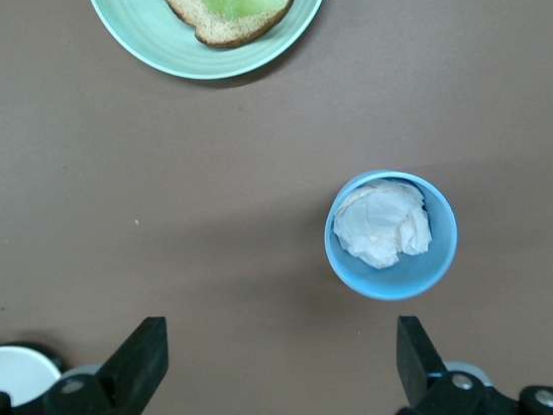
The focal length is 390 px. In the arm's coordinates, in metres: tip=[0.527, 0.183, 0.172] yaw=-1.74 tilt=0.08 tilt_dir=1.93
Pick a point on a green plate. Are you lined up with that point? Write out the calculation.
Green plate: at (128, 3)
Going straight down, the gripper lands at: (311, 221)
Error right in the picture ≈ -0.146 m
Error up in the picture ≈ 0.186 m
Picture right, in the arm's axes = (cos(yaw), sin(yaw)) = (cos(-1.74), sin(-1.74)) = (-0.168, -0.986)
Picture up, in the arm's axes = (-sin(yaw), cos(yaw)) = (0.986, -0.168)
Move = error right × picture right + error up × picture up = -0.146 × (-0.168, -0.986) + 0.186 × (0.986, -0.168) = (0.208, 0.113) m
New position = tip + move = (0.527, 0.183) + (0.208, 0.113) = (0.735, 0.296) m
Distance to move = √(0.208² + 0.113²) = 0.237 m
Lined up (within 0.02 m)? 0.237 ≥ 0.02, so no
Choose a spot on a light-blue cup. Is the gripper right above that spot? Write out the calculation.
Light-blue cup: at (413, 274)
Going straight down, the gripper lands at: (311, 221)
Error right in the picture ≈ 0.073 m
Error up in the picture ≈ -0.017 m
Picture right, in the arm's axes = (cos(yaw), sin(yaw)) = (cos(-1.74), sin(-1.74)) = (-0.168, -0.986)
Picture up, in the arm's axes = (-sin(yaw), cos(yaw)) = (0.986, -0.168)
Move = error right × picture right + error up × picture up = 0.073 × (-0.168, -0.986) + (-0.017) × (0.986, -0.168) = (-0.029, -0.069) m
New position = tip + move = (0.527, 0.183) + (-0.029, -0.069) = (0.498, 0.114) m
Distance to move = √((-0.029)² + (-0.069)²) = 0.075 m
Lined up (within 0.02 m)? 0.075 ≥ 0.02, so no
